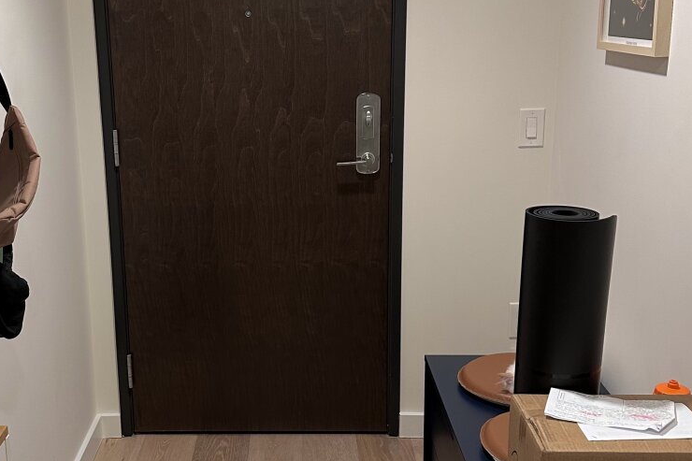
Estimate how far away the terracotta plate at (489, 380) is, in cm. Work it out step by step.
Edge pixels: (457, 378), (513, 378)
Physical size ≈ 14.7 cm
Size in the image = 513 - 457 = 56 px
Focal length ≈ 950 px
Depth = focal length * physical size / size in the image = 950 * 14.7 / 56 = 249.4 cm
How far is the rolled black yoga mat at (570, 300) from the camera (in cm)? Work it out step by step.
Edge pixels: (562, 205), (548, 393)
Physical size ≈ 39.4 cm
Size in the image = sqrt((562 - 548)^2 + (393 - 205)^2) = 189 px
Depth = focal length * physical size / size in the image = 950 * 39.4 / 189 = 198.0 cm
